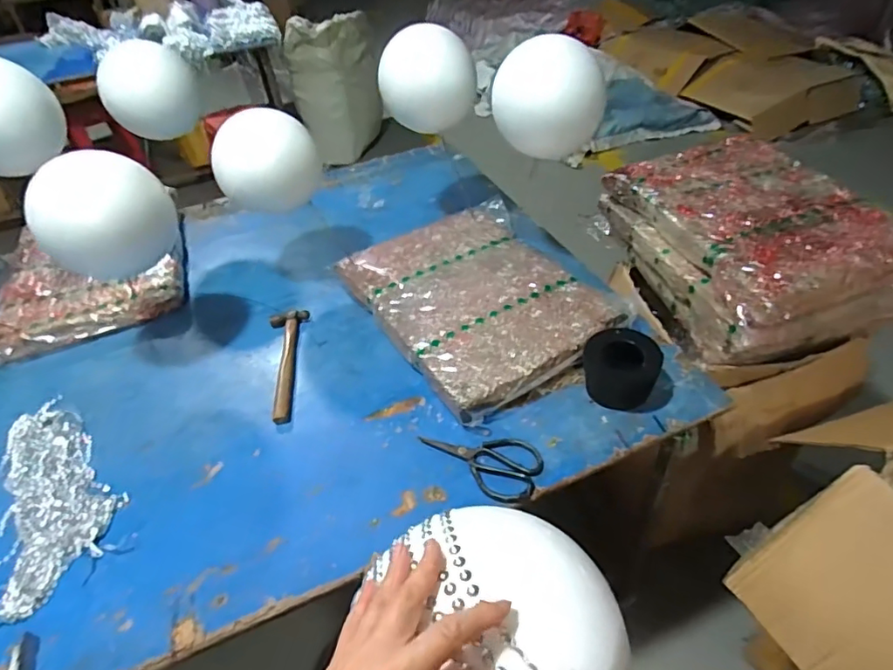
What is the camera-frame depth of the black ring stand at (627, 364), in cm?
83.9
